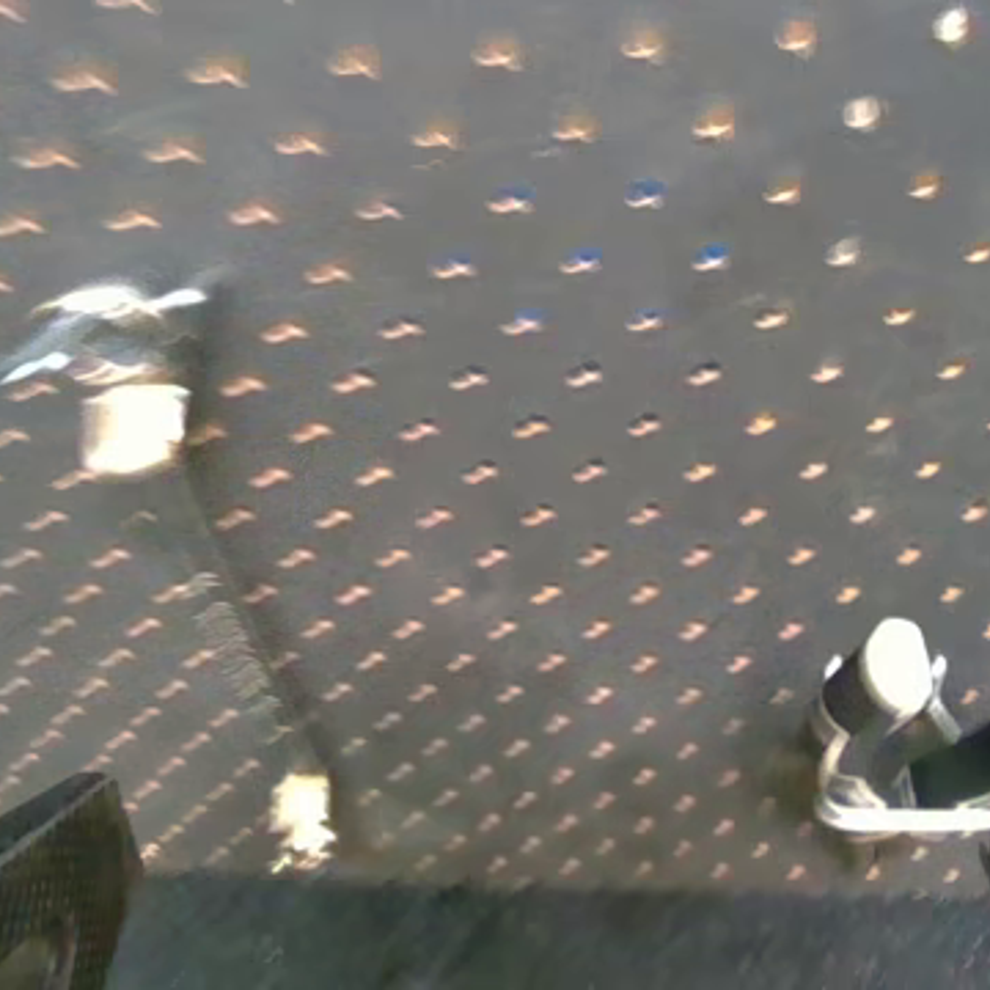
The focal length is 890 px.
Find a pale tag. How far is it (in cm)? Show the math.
Pixel: (119, 400)
Opposite edges: (134, 386), (134, 474)
Span in the image = 474 - 386 = 88 px
Physical span ≈ 1.7 cm
Distance = focal length * physical span / span in the image = 890 * 1.7 / 88 = 17.2 cm
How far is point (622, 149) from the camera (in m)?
0.163
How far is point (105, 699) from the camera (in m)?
0.272
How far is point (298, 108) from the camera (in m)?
0.162
